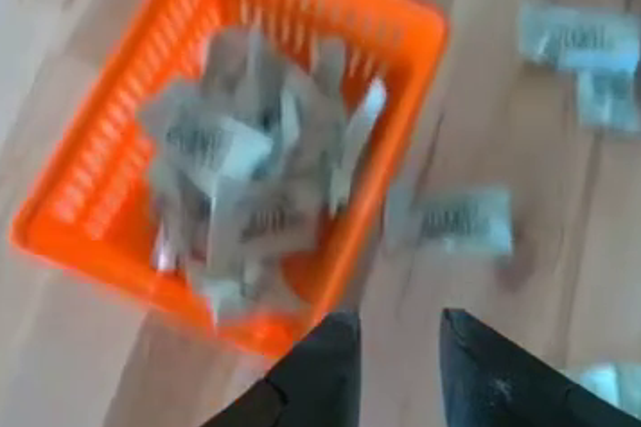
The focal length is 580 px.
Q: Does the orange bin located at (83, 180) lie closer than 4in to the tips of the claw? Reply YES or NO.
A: NO
